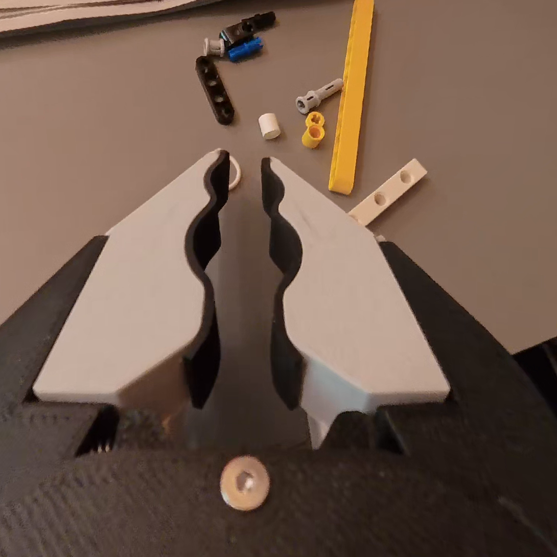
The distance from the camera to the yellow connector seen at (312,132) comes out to 16.3 centimeters.
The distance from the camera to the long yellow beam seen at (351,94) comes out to 16.7 centimeters.
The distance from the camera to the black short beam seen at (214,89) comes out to 15.5 centimeters.
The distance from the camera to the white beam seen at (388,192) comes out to 16.3 centimeters.
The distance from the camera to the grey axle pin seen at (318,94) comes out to 16.5 centimeters.
